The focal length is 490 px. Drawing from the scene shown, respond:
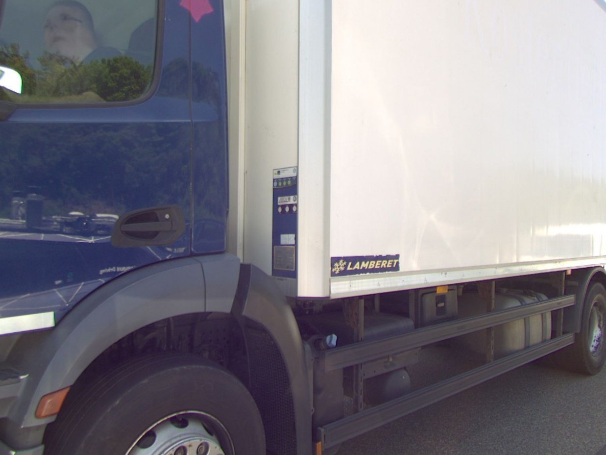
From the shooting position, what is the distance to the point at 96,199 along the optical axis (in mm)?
1772

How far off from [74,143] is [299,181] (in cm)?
120

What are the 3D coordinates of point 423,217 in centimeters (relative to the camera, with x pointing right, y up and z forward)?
(73, 6, 301)

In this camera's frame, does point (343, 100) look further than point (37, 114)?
Yes

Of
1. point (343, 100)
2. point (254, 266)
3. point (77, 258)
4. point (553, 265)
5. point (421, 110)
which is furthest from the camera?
point (553, 265)

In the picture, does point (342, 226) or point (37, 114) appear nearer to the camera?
point (37, 114)

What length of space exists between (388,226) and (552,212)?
2.33 meters

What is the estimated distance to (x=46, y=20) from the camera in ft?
4.13

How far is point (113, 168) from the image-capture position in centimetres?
175

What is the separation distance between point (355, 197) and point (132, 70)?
1223 mm

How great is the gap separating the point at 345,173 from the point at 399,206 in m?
0.47

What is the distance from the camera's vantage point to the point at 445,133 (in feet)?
10.5

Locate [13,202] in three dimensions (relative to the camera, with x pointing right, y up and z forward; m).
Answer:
(-0.95, 0.08, 1.55)

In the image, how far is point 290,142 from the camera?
2.70 m

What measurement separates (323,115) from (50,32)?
135cm

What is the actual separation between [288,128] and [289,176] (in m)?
0.25

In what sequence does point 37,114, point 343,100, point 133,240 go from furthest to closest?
point 343,100, point 133,240, point 37,114

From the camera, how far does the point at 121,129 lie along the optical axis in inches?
70.1

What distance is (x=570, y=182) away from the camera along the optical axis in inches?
185

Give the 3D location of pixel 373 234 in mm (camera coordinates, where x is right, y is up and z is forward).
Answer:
(384, -35, 2677)

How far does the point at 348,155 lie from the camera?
2555mm

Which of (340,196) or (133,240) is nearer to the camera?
(133,240)

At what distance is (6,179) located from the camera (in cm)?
155
